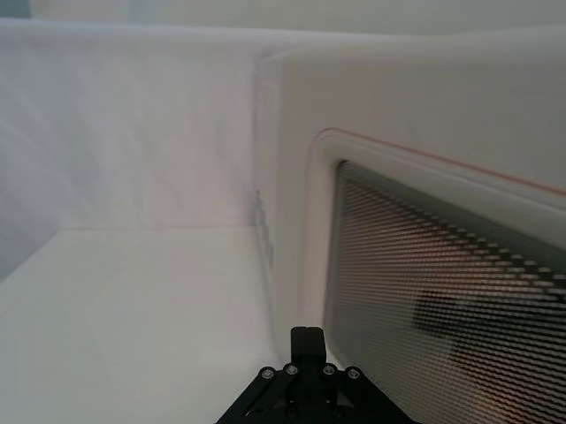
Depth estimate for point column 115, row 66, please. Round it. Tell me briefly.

It's roughly 47 cm from the lens.

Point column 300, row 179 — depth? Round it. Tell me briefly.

The depth is 23 cm.

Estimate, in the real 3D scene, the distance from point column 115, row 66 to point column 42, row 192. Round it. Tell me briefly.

My estimate is 22 cm.

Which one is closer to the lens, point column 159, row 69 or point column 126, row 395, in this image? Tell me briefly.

Looks like point column 126, row 395.

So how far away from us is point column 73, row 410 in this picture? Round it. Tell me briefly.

The depth is 27 cm.

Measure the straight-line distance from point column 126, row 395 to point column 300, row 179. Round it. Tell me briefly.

approx 23 cm

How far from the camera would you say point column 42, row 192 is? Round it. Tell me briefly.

That's 52 cm.

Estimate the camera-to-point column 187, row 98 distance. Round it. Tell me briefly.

That's 49 cm.

